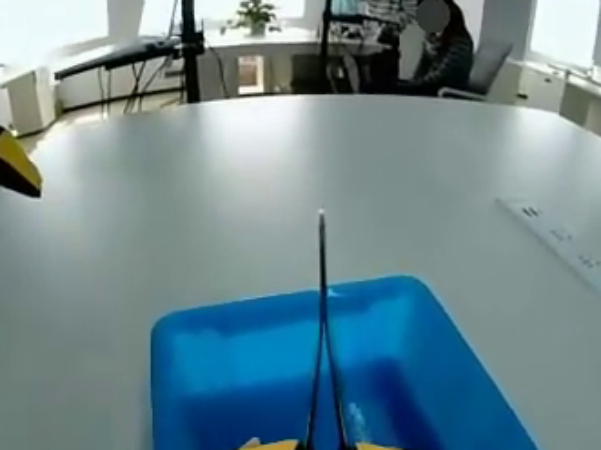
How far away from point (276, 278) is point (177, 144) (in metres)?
0.306

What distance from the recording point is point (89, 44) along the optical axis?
138.58 inches

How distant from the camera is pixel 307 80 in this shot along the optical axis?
105.33 inches

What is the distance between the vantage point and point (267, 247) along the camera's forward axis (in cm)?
28.1

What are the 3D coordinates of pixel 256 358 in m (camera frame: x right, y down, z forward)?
(-0.020, 0.060, 0.165)

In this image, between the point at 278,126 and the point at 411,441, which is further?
the point at 278,126

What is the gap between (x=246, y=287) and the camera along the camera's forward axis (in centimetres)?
24.3

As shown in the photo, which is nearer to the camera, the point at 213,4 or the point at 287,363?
the point at 287,363

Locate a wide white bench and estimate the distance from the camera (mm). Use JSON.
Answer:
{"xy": [202, 189], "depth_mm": 363}

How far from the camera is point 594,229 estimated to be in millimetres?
322

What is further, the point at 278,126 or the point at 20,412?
the point at 278,126

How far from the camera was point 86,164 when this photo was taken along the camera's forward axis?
442mm

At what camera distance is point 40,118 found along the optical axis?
127.50 inches

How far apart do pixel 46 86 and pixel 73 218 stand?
4.267 metres

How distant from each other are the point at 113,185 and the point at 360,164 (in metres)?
0.271

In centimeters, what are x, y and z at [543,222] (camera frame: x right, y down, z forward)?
(24.0, -0.9, 32.7)

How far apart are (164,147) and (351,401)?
409 mm

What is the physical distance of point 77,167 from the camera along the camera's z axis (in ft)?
1.420
